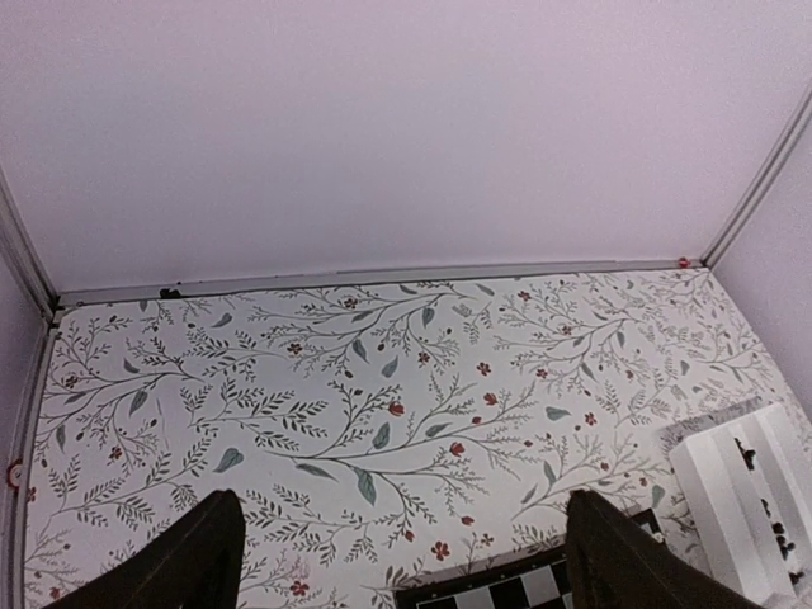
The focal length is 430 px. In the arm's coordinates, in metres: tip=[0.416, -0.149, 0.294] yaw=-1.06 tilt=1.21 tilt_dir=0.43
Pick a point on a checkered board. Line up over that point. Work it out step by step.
Checkered board: at (534, 582)
Where the gripper would land: (338, 594)
Error right in the image ≈ 0.169 m
Error up in the image ≈ 0.005 m
Image right, in the arm's axes = (cos(yaw), sin(yaw)) = (cos(-1.06), sin(-1.06)) = (0.489, -0.872)
Image up, in the arm's axes = (-sin(yaw), cos(yaw)) = (0.872, 0.489)
Move = error right · image right + error up · image up = 0.169 · (0.489, -0.872) + 0.005 · (0.872, 0.489) = (0.087, -0.145) m
Goal = tip + move = (0.416, -0.149) + (0.087, -0.145) = (0.503, -0.294) m
Distance to move = √(0.087² + (-0.145)²) = 0.169 m
Already lined up (within 0.02 m)? 0.169 ≥ 0.02, so no
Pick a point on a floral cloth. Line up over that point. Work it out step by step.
Floral cloth: at (404, 434)
Where the gripper would land: (338, 594)
Error right in the image ≈ 0.054 m
Error up in the image ≈ 0.159 m
Image right, in the arm's axes = (cos(yaw), sin(yaw)) = (cos(-1.06), sin(-1.06)) = (0.489, -0.872)
Image up, in the arm's axes = (-sin(yaw), cos(yaw)) = (0.872, 0.489)
Move = error right · image right + error up · image up = 0.054 · (0.489, -0.872) + 0.159 · (0.872, 0.489) = (0.165, 0.031) m
Goal = tip + move = (0.416, -0.149) + (0.165, 0.031) = (0.581, -0.118) m
Distance to move = √(0.165² + 0.031²) = 0.168 m
Already lined up (within 0.02 m)? 0.168 ≥ 0.02, so no
